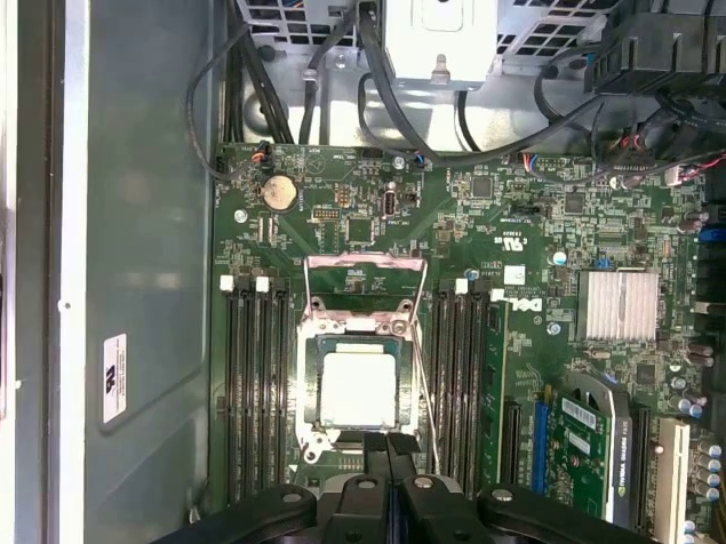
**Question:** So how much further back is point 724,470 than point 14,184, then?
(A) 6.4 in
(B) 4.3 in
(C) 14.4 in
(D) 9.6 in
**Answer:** (A) 6.4 in

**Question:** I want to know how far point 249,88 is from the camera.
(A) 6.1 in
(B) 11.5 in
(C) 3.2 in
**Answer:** (B) 11.5 in

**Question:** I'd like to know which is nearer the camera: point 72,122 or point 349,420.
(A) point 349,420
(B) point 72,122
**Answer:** (B) point 72,122

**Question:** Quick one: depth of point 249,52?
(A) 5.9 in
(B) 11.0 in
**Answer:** (B) 11.0 in

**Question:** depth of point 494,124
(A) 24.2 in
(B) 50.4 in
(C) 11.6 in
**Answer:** (C) 11.6 in

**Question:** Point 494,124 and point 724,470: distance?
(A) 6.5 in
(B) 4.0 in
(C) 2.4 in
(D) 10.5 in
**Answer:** (D) 10.5 in

